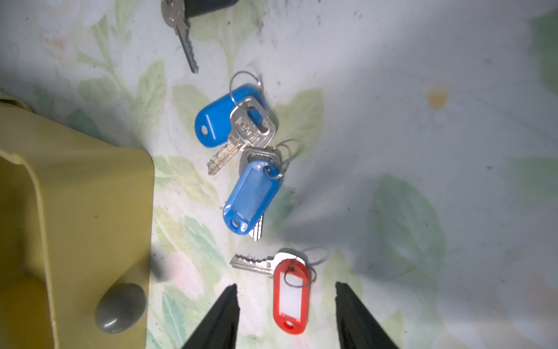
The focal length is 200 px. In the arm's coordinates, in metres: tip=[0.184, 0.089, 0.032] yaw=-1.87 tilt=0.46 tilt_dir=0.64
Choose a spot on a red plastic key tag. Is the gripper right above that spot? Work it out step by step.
Red plastic key tag: pixel (291, 297)
Where the gripper would land: (295, 267)
Error right in the image ≈ -0.002 m
Error up in the image ≈ -0.020 m
Image right, in the arm's axes = (cos(yaw), sin(yaw)) = (cos(-1.87), sin(-1.87)) = (-0.295, -0.956)
Image up, in the arm's axes = (-sin(yaw), cos(yaw)) = (0.956, -0.295)
Move = error right × image right + error up × image up = -0.002 × (-0.295, -0.956) + (-0.020) × (0.956, -0.295) = (-0.019, 0.008) m
Goal = tip + move = (0.184, 0.089) + (-0.019, 0.008) = (0.165, 0.097) m
Length of the move = √((-0.019)² + 0.008²) = 0.021 m
Lined up (within 0.02 m)? 0.021 ≥ 0.02, so no
